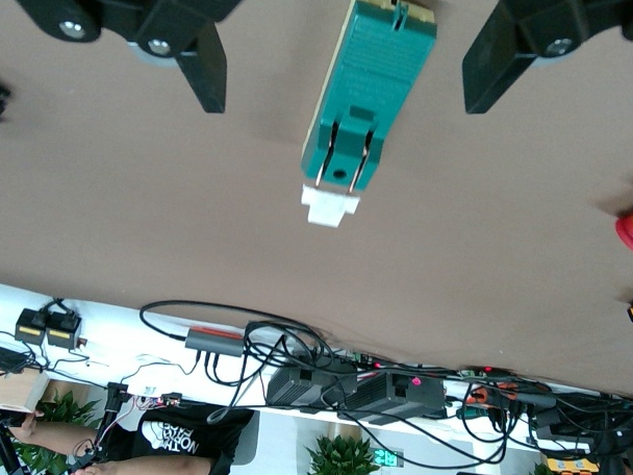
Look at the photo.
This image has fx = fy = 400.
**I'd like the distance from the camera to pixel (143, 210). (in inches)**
About 15.3 inches from the camera.

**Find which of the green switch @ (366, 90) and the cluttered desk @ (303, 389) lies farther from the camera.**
The cluttered desk is further away.

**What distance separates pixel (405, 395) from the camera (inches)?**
It's about 28.5 inches away.

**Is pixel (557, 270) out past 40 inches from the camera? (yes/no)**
No

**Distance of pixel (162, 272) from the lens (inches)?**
Around 19.4 inches.

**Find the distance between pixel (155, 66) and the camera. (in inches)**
It's 10.1 inches away.

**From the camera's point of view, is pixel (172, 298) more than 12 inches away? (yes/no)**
Yes

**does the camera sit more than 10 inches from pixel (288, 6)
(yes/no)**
No

